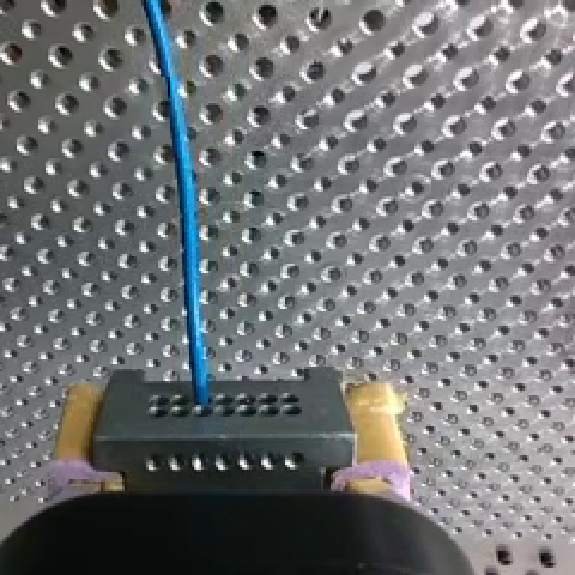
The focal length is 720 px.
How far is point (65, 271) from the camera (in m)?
0.36
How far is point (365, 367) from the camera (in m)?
0.39
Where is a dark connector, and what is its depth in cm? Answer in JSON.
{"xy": [219, 415], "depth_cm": 11.6}
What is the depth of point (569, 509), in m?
0.46
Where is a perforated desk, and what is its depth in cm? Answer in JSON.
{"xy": [451, 216], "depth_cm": 32.6}
